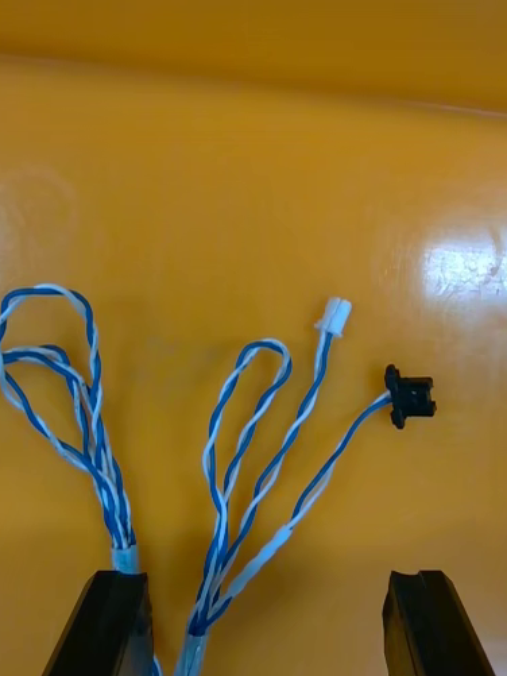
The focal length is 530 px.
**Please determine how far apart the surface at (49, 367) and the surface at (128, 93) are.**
64 mm

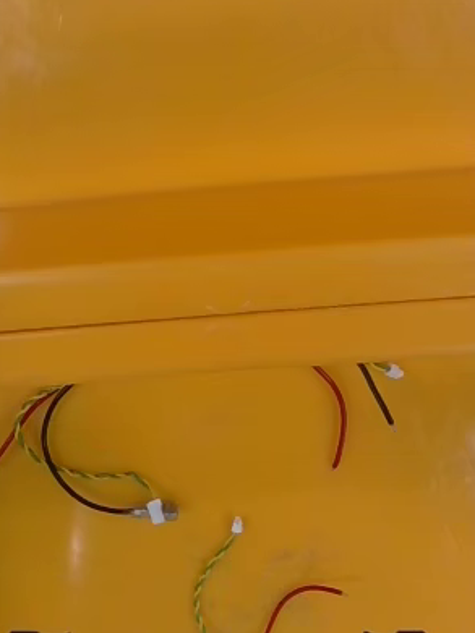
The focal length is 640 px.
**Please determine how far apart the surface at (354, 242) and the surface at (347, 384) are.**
92 mm

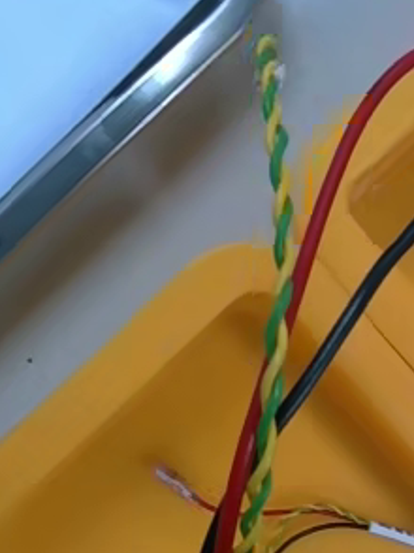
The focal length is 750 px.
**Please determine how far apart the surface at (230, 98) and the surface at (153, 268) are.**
67 mm

